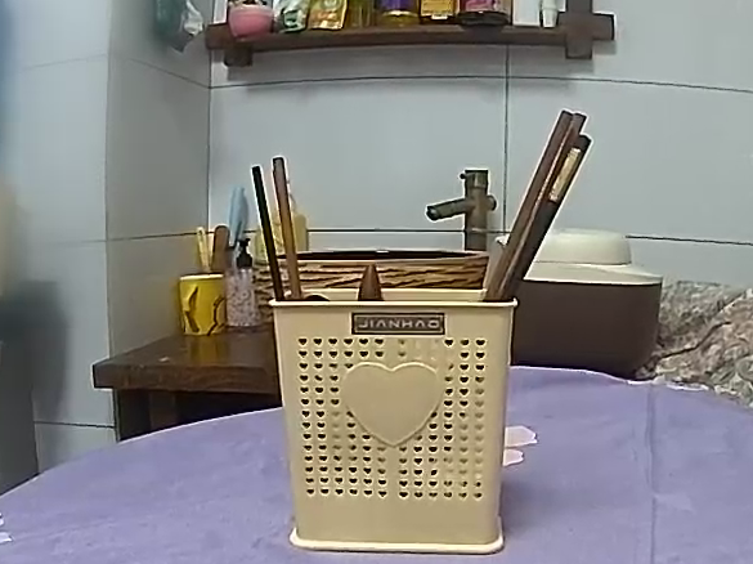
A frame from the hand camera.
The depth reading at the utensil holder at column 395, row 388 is 460 mm.
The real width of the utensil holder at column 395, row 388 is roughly 131 mm.
